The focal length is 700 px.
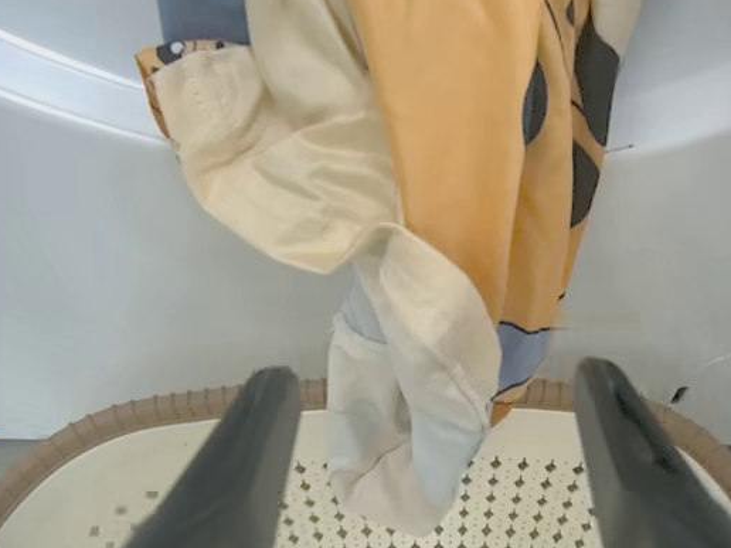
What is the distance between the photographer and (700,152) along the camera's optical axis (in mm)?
210

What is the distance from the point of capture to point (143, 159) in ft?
0.752

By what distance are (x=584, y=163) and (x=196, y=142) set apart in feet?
0.357

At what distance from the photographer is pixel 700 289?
0.267 meters

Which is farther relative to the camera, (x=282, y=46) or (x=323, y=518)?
(x=323, y=518)

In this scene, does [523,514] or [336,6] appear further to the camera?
[523,514]

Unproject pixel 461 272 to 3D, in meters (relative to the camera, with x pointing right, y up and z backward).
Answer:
(0.023, 0.000, -0.164)

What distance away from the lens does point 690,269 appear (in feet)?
0.847

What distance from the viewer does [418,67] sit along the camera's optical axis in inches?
6.04

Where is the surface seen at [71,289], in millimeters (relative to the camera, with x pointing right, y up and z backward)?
(-110, -6, -281)

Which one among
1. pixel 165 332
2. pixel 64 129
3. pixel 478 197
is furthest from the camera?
pixel 165 332

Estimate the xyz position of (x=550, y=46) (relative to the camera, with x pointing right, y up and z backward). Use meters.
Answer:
(0.043, 0.053, -0.156)

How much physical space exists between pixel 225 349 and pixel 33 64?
13.9cm

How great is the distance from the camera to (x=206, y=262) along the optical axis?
266 millimetres

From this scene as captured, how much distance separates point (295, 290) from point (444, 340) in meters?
0.121

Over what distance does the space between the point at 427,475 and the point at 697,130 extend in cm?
13.6

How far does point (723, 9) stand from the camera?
0.188 meters

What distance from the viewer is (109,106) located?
0.733 ft

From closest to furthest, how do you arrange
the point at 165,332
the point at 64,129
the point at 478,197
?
1. the point at 478,197
2. the point at 64,129
3. the point at 165,332

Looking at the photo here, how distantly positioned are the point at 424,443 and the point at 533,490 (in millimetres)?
142

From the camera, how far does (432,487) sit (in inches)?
8.70

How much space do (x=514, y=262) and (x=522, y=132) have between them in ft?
0.146
